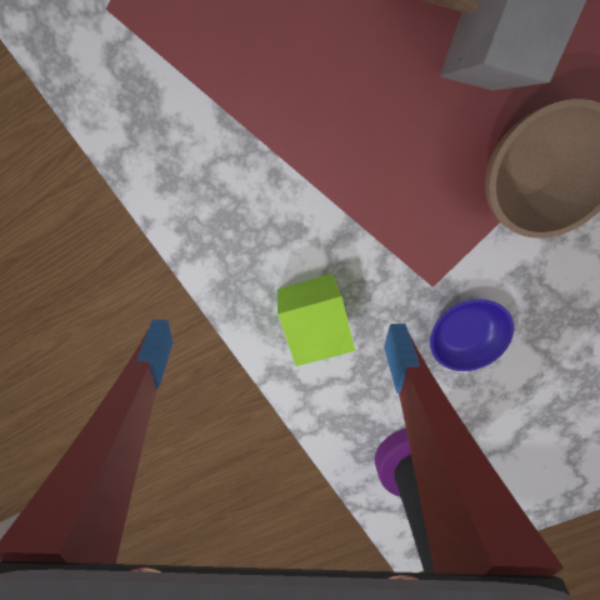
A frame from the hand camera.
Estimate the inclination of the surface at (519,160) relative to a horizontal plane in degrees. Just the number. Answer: 0
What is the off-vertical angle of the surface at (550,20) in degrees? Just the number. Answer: 90
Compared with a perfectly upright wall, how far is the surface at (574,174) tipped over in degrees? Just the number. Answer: 45
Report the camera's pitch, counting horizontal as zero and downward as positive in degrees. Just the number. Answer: 66
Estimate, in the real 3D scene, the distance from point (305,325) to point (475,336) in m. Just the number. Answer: 0.178
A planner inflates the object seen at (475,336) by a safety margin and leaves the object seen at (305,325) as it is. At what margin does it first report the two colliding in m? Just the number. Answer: 0.075
